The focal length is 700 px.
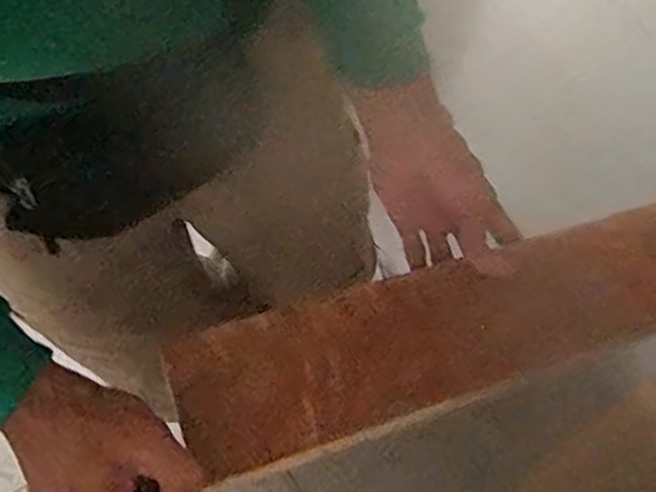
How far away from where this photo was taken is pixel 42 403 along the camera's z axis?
1.318 ft

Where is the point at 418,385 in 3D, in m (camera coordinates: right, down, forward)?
(0.062, 0.095, 0.485)

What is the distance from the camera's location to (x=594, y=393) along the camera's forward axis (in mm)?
1061

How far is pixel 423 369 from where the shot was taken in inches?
19.54

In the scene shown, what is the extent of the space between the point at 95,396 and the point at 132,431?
0.031m

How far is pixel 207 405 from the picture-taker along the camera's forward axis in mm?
456

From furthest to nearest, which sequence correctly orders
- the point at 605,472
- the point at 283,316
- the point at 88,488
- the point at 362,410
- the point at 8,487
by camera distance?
1. the point at 8,487
2. the point at 605,472
3. the point at 283,316
4. the point at 362,410
5. the point at 88,488

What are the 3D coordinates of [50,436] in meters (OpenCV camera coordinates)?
(-0.156, 0.107, 0.394)

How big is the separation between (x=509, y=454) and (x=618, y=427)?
0.548 ft

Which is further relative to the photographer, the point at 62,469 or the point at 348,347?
the point at 348,347

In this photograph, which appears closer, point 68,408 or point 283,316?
point 68,408

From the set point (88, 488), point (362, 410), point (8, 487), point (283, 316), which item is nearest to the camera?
point (88, 488)

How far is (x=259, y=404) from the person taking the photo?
0.464 meters

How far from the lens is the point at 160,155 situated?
49.7 cm

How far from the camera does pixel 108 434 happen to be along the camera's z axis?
16.06 inches

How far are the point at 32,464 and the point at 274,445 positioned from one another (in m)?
0.142

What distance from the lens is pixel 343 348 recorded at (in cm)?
50.1

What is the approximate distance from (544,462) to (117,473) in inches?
33.22

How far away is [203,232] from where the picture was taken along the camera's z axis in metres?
0.737

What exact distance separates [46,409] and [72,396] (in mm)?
16

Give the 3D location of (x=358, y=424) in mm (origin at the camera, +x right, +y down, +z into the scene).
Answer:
(19, 115, 459)

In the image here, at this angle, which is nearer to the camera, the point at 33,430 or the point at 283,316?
the point at 33,430

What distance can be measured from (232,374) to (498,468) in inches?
29.79
